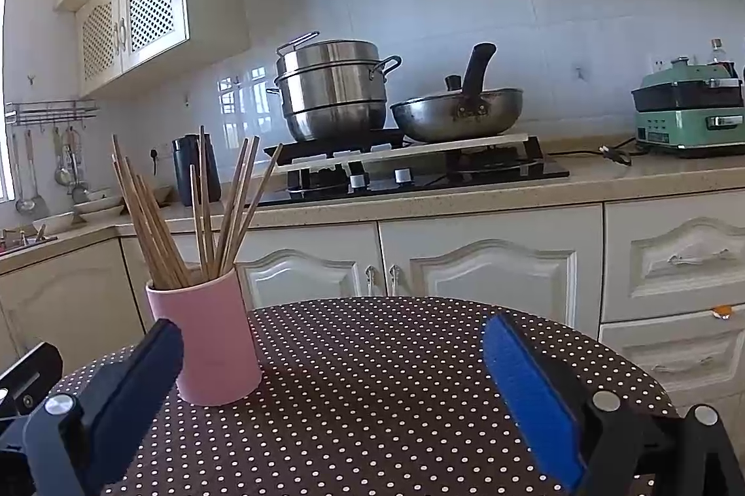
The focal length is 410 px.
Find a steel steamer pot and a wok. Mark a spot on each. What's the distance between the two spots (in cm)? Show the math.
Steel steamer pot: at (331, 85), depth ≈ 95.1 cm
Wok: at (456, 111), depth ≈ 78.8 cm
Offset in the image plane ≈ 27.5 cm
Depth offset = 95.1 - 78.8 = 16.3 cm
Straight-line distance = √(offset in the image plane² + depth offset²) = √(27.5² + 16.3²) = 32.0 cm
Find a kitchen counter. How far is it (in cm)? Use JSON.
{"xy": [658, 177], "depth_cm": 50.4}
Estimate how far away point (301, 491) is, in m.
0.20
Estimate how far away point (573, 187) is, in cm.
57.5
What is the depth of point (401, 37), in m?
1.21
